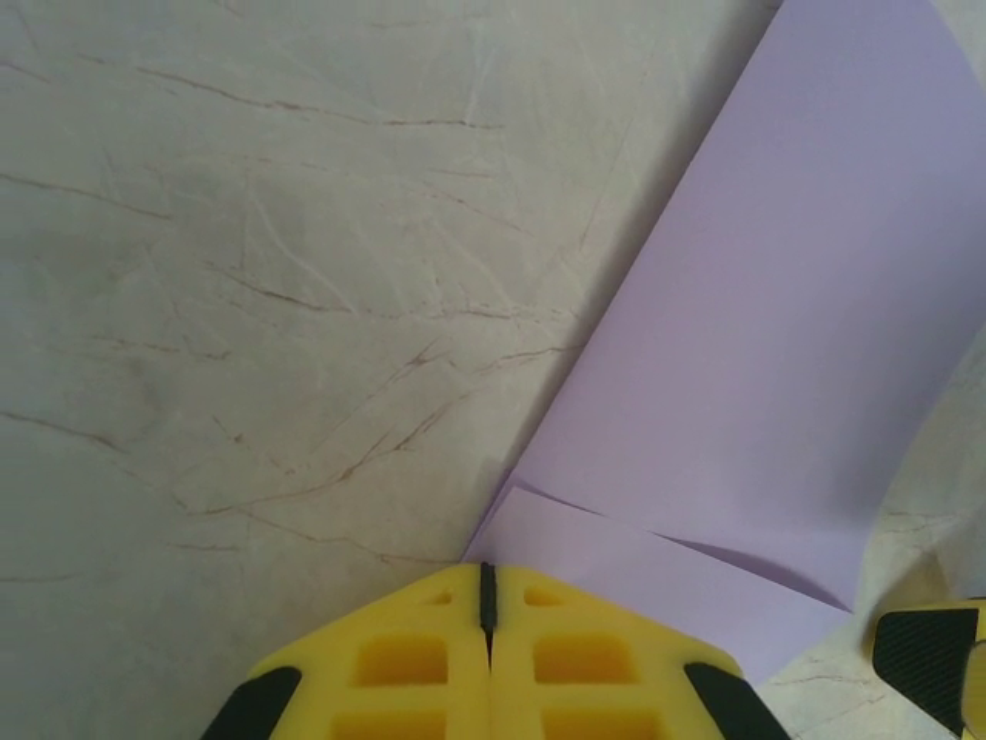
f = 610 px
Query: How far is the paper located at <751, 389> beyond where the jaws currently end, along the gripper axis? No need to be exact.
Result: 3 cm
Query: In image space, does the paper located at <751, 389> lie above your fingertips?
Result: Yes
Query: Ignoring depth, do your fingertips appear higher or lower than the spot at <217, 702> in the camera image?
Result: Higher
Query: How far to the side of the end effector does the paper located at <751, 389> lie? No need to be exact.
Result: Right 5 cm
